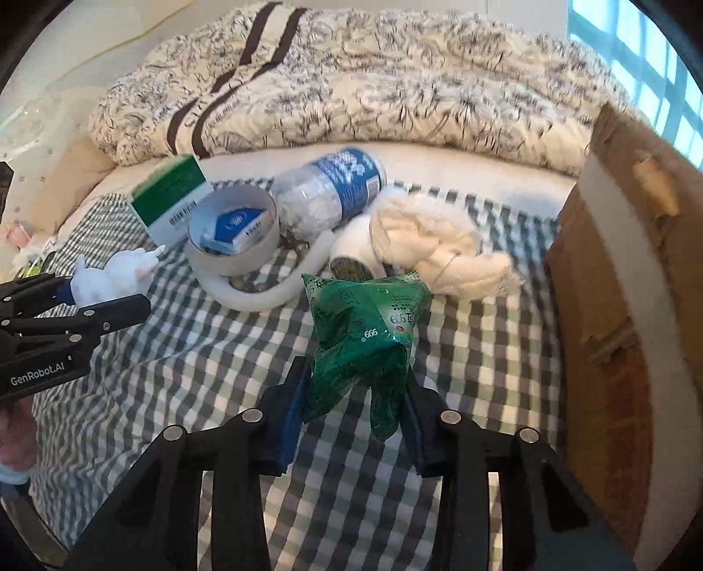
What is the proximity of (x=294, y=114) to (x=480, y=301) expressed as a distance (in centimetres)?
34.6

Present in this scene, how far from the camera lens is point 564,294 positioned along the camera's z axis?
5.83 inches

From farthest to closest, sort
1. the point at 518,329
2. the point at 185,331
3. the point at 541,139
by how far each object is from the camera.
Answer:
the point at 541,139
the point at 185,331
the point at 518,329

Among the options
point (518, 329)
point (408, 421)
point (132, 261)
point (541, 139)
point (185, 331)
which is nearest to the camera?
point (408, 421)

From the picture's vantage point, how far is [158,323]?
19.4 centimetres

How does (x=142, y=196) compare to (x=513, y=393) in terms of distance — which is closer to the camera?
(x=513, y=393)

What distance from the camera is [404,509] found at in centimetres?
11.1

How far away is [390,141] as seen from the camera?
0.334 meters

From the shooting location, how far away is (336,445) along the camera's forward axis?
0.446 ft

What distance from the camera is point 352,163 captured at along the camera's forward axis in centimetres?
20.1

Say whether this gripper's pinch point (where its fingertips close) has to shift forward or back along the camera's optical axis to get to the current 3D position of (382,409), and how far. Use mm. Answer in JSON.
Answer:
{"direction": "back", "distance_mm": 27}

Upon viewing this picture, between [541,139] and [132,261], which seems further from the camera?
[541,139]

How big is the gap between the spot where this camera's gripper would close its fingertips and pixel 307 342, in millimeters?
55

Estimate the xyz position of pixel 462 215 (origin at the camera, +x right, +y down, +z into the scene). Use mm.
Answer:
(67, -49, 150)

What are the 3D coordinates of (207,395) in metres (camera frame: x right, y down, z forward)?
(-0.097, 0.067, 0.155)

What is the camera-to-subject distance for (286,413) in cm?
7.7

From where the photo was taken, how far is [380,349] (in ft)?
0.274

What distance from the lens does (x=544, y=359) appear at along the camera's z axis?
0.140 metres

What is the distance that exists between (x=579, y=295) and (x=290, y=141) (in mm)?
398

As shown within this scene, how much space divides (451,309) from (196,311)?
0.196 meters

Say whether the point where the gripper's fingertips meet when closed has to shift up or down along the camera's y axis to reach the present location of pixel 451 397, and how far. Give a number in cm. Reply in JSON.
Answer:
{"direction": "down", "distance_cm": 2.3}

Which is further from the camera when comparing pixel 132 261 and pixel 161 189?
pixel 161 189

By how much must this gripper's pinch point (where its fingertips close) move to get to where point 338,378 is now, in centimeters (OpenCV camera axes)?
(-0.5, -0.8, -3.9)

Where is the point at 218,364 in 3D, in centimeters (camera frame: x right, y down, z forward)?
(-9.1, 4.8, 16.7)

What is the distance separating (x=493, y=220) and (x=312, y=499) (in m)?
0.248

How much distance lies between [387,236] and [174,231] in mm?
232

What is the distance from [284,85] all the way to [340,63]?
0.546 feet
